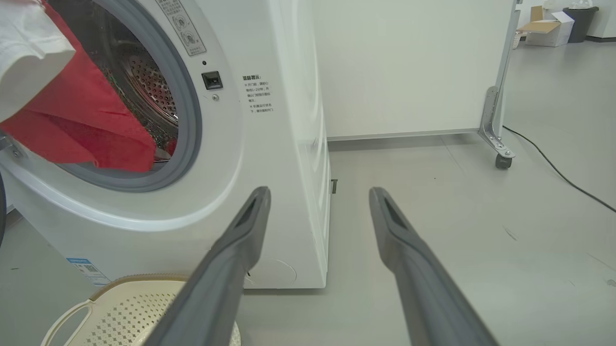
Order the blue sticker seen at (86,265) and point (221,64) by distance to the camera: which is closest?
point (221,64)
